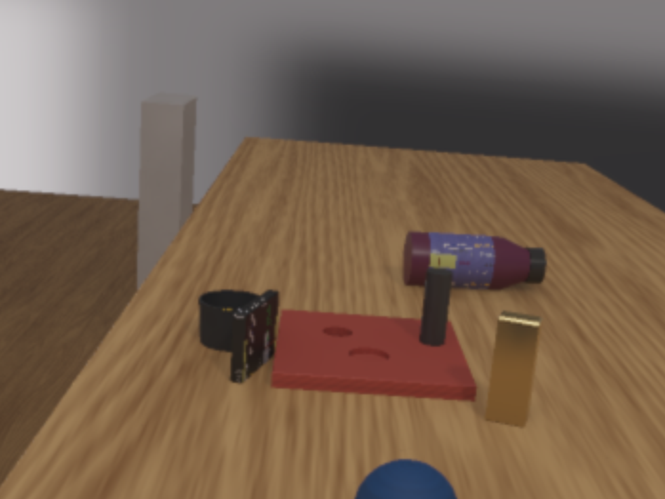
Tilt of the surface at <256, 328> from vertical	0°
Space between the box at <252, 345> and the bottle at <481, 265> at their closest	19.3 cm
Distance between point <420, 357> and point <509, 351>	8.9 cm
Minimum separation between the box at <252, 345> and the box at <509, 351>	13.8 cm
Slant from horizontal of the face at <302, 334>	0°
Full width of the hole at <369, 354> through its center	2.5 cm
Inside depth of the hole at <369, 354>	0.4 cm
